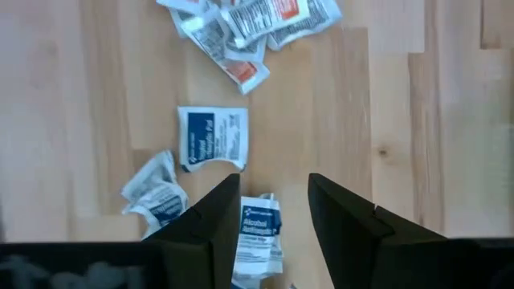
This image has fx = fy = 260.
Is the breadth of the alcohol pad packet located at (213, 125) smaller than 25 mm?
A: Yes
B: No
B
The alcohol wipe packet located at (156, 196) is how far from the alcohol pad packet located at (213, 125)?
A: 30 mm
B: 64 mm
B
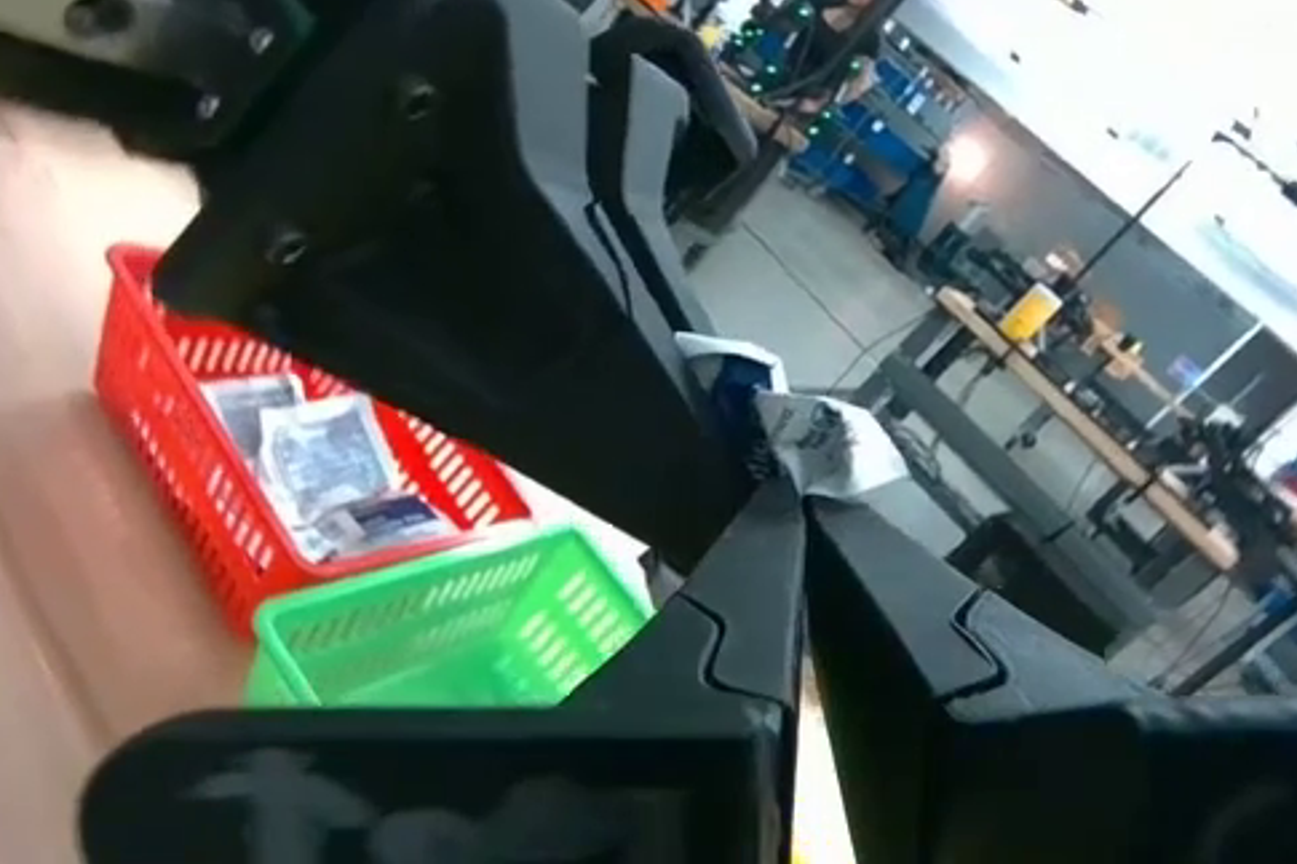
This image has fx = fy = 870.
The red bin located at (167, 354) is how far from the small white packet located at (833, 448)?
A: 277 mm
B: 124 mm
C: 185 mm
A
